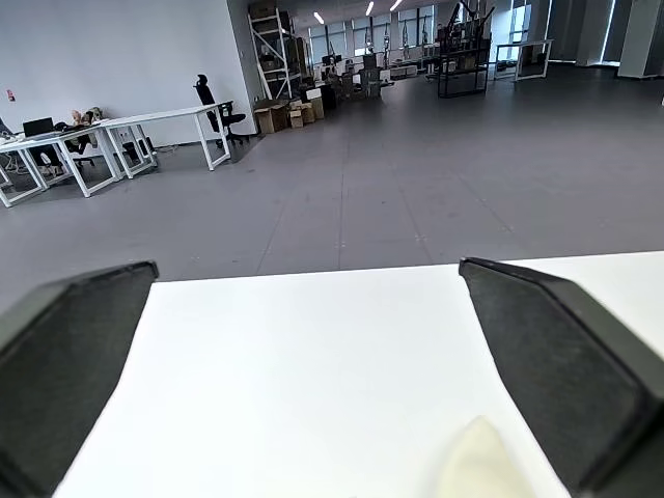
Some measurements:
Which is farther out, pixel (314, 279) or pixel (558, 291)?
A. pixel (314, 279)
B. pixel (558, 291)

A

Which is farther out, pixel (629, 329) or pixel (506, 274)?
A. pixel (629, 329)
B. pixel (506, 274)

B

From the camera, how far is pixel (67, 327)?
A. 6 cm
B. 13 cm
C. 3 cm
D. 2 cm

A

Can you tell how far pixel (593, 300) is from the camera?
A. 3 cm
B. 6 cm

B

